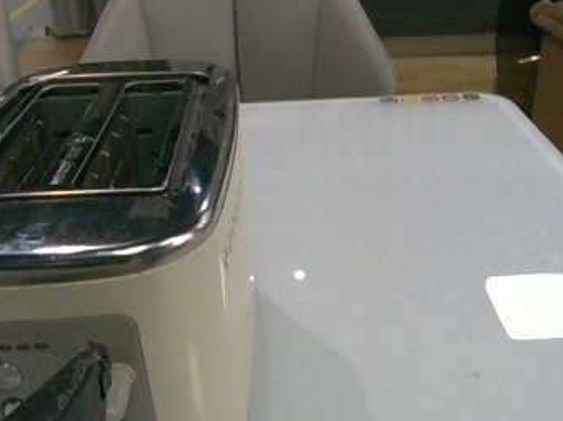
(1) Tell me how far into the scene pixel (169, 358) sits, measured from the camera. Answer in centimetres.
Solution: around 28.9 centimetres
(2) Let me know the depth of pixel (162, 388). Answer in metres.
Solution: around 0.294 metres
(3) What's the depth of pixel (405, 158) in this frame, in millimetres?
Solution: around 742 millimetres
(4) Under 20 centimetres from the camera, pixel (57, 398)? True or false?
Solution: true
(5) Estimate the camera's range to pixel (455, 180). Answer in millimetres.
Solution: around 697 millimetres
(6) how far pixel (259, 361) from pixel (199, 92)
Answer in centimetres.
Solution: around 19.6 centimetres
